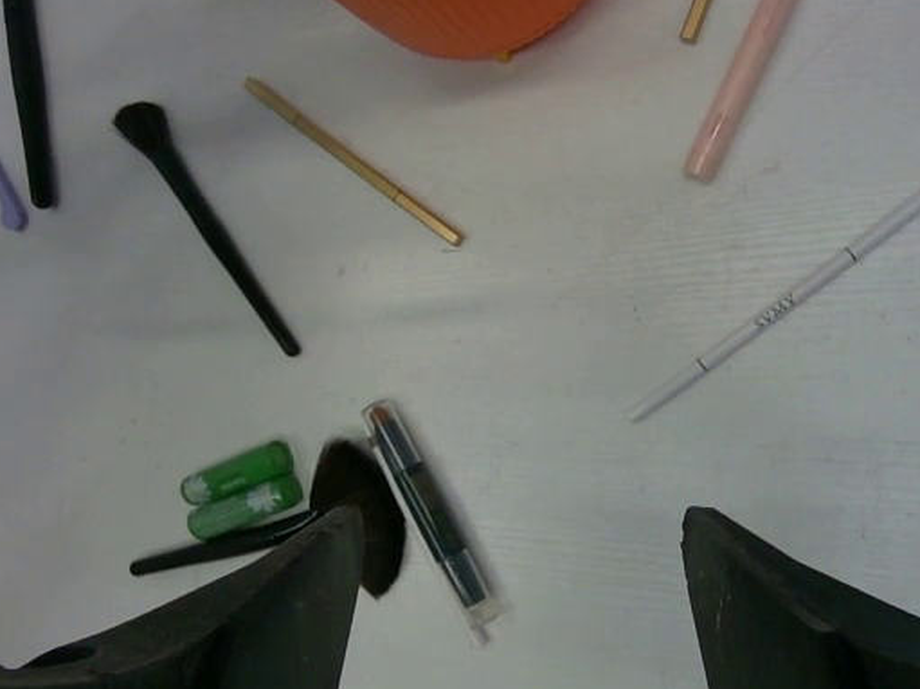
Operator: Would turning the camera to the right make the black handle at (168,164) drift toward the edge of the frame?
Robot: Yes.
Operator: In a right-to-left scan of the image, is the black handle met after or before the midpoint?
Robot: After.
